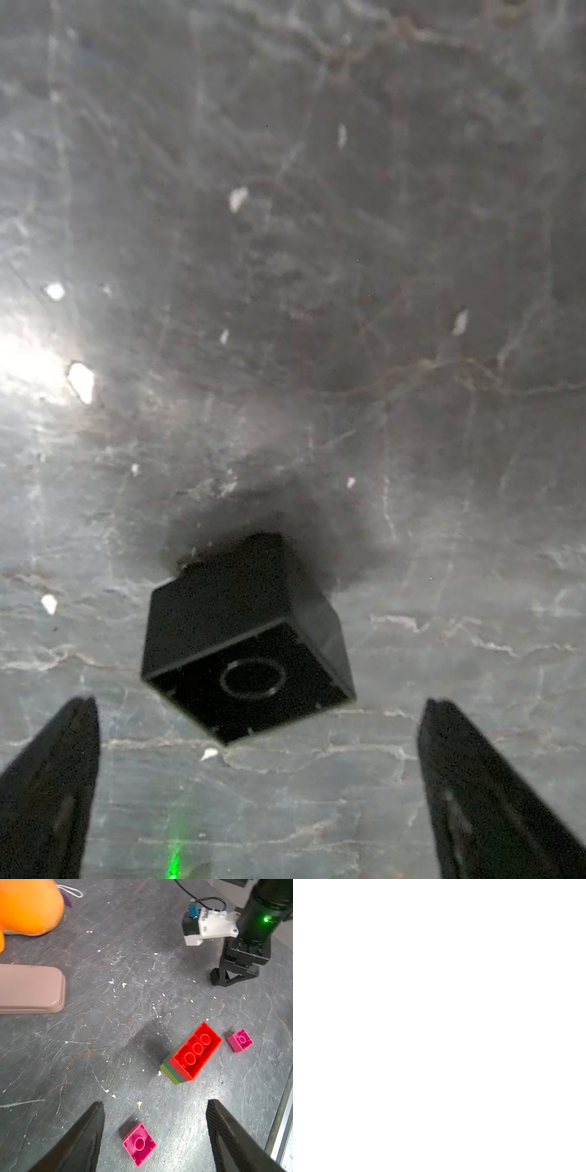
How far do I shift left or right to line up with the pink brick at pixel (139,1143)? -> Something like 0.8 inches left.
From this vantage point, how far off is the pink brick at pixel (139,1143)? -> It's roughly 8.1 inches from the lens.
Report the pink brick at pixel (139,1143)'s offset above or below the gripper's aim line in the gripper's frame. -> 5.3 inches down in the wrist view.
